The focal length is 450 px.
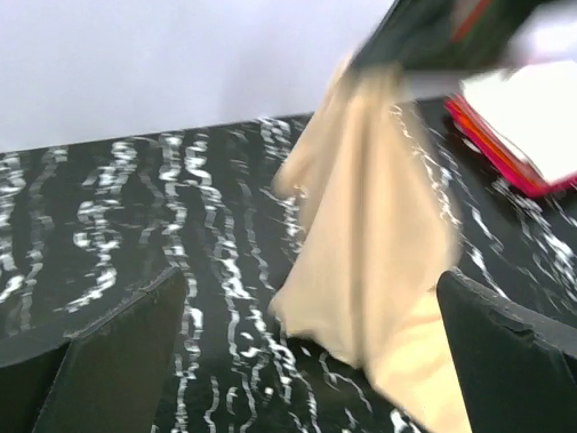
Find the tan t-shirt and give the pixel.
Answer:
(373, 235)

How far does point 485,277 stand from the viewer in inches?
22.08

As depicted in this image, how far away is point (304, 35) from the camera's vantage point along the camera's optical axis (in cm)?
65.7

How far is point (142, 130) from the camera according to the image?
72.1 centimetres

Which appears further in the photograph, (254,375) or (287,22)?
(287,22)

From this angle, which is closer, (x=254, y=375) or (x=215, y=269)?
(x=254, y=375)

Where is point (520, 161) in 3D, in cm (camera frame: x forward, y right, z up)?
(63.8, 34.3, 8.1)

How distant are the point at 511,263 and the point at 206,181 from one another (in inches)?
17.39

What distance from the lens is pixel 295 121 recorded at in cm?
75.4

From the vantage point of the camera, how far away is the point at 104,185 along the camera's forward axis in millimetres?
652

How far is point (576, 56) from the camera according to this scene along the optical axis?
808mm

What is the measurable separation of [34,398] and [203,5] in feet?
1.975

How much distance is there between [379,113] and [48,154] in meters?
0.588

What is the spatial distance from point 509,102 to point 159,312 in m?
0.730

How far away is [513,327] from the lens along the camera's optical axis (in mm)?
94

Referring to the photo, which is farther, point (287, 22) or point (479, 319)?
point (287, 22)

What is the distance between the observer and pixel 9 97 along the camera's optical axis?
2.059 ft

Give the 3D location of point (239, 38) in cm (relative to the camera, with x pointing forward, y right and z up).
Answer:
(63.7, -6.8, 25.1)
